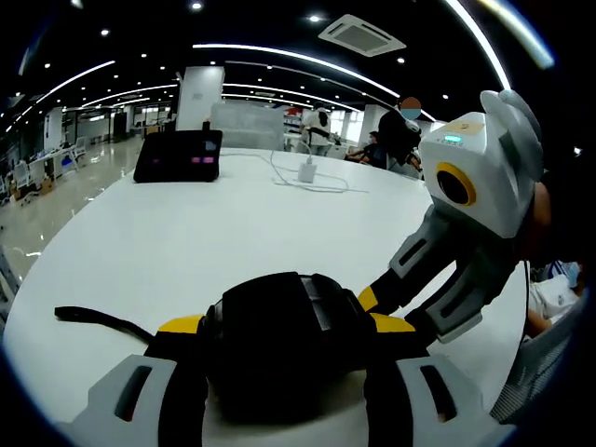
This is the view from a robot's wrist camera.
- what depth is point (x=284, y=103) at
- 525.1 cm
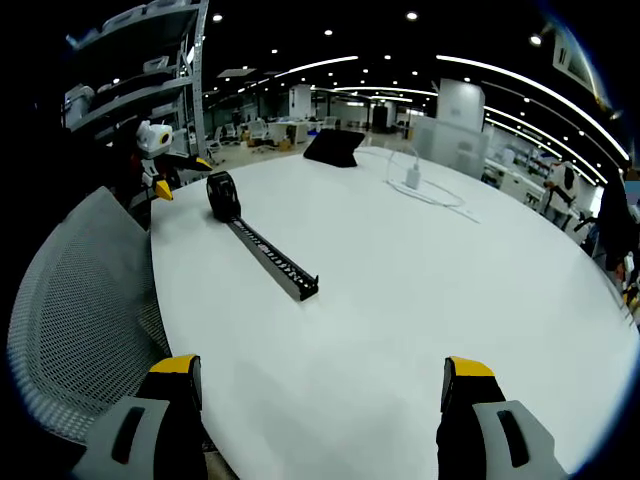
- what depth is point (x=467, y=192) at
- 57.5 cm
